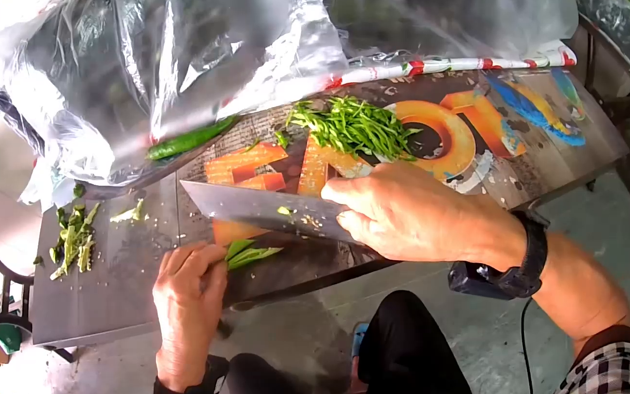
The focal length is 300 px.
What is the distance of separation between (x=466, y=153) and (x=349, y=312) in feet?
2.48

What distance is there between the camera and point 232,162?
0.39 meters

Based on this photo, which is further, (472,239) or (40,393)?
(40,393)

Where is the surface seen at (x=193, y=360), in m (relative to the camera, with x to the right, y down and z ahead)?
(-0.112, 0.153, 0.232)

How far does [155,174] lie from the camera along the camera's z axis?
0.40 metres

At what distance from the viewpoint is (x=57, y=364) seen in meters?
0.90

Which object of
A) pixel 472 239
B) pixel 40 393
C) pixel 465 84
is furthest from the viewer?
pixel 40 393

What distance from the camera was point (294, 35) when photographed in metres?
0.30

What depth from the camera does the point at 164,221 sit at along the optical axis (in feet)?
1.17

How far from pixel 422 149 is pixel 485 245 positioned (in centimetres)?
21.6

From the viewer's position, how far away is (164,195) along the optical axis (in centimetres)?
38.1

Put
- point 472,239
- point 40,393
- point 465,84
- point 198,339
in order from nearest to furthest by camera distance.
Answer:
point 472,239
point 198,339
point 465,84
point 40,393

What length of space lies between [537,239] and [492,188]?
0.18m

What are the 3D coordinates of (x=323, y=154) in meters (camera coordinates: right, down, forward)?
(0.011, -0.055, 0.381)

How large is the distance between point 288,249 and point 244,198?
0.08 metres

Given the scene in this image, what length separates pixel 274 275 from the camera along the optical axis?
30.6cm

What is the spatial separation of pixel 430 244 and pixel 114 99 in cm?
48.3

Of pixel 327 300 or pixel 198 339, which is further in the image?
pixel 327 300

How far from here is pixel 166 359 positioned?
0.23 m

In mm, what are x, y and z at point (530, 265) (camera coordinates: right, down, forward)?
(153, 40, 164)

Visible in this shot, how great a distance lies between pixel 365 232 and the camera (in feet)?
0.73

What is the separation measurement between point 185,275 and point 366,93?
13.97 inches

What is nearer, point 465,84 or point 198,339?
point 198,339
